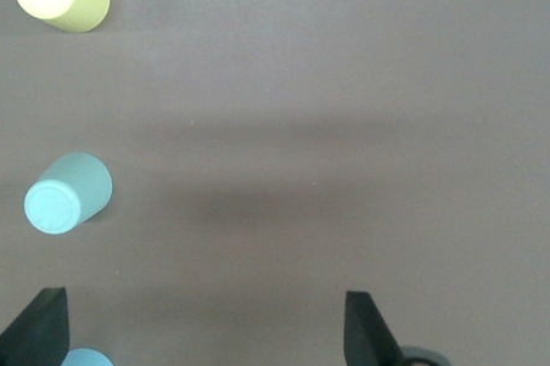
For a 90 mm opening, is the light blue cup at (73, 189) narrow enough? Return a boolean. True
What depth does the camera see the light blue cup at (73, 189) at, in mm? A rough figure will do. About 459 mm.
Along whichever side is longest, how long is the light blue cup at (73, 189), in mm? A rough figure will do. About 97 mm.
